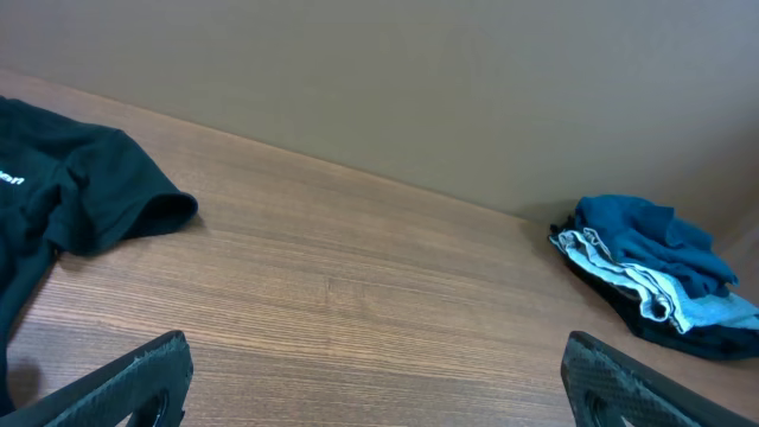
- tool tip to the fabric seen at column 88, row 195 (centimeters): 37
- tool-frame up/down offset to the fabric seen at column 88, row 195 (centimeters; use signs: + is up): -6
